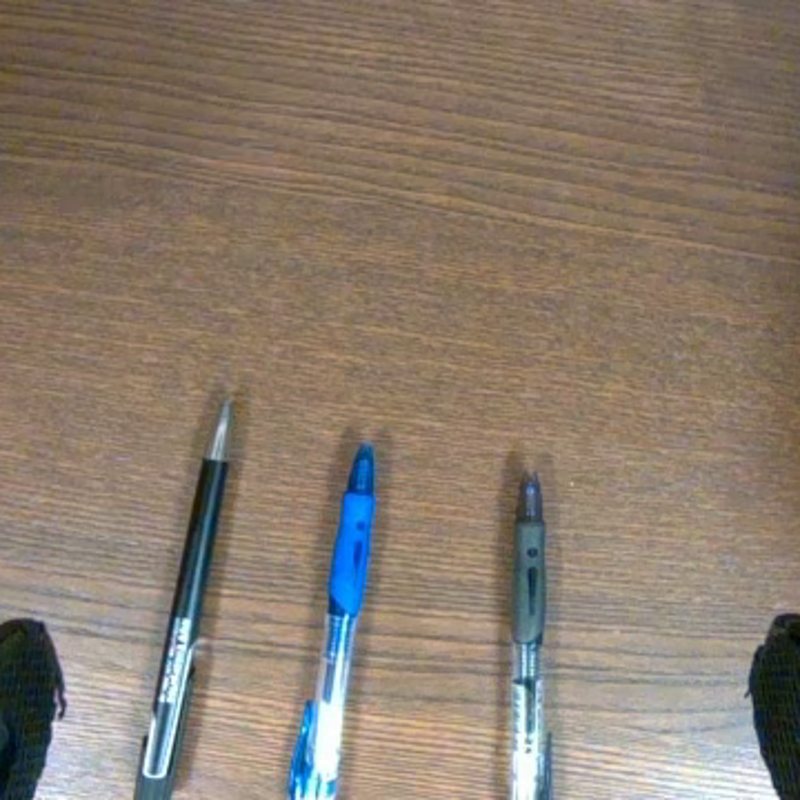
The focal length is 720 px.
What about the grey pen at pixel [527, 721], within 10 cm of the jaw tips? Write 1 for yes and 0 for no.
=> 0
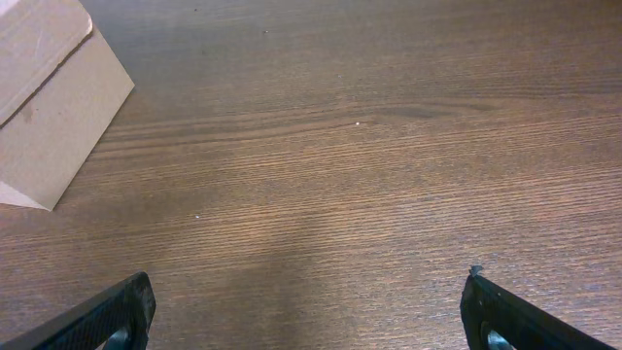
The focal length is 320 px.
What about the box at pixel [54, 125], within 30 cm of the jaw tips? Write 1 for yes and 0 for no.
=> 1
